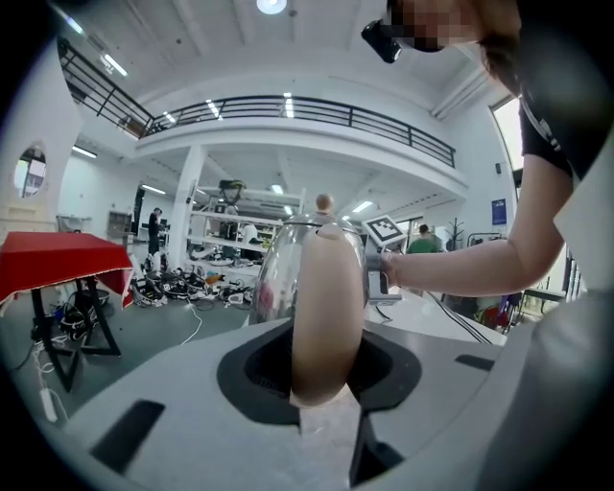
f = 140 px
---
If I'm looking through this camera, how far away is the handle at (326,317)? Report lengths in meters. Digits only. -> 0.08
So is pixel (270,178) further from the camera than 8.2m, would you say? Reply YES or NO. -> NO
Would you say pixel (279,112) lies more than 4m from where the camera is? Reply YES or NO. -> NO
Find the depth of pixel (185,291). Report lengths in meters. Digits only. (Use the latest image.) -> 1.46
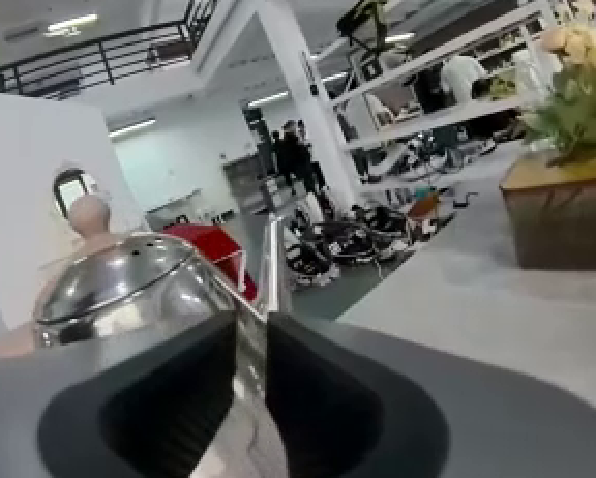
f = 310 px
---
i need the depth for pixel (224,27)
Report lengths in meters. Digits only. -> 3.12
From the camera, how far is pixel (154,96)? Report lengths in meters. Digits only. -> 4.01
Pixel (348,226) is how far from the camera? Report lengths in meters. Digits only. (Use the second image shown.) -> 2.46
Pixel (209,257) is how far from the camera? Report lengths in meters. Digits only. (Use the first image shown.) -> 2.09
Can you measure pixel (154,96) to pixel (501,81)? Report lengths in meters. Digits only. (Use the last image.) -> 4.34
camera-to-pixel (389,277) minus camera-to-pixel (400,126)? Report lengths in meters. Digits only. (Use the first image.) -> -2.00
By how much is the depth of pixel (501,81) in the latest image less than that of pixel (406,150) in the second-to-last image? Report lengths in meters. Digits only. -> 0.36
